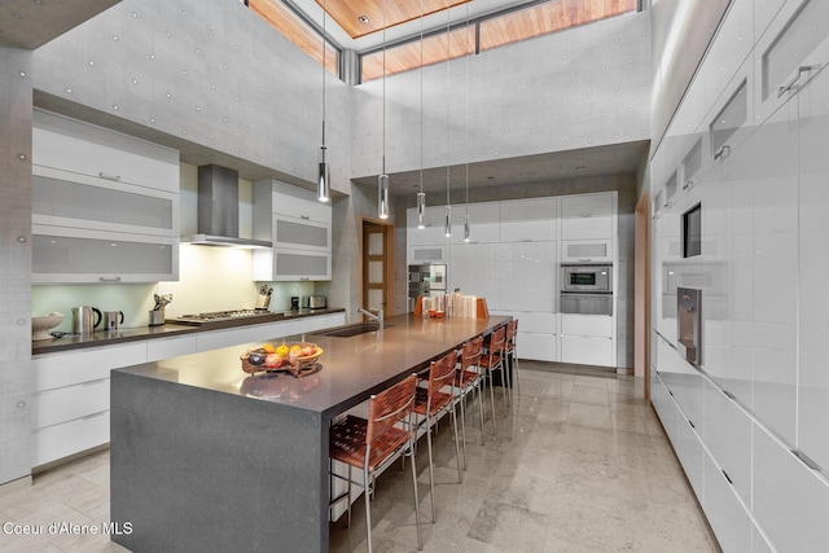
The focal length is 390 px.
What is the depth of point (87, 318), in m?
3.15
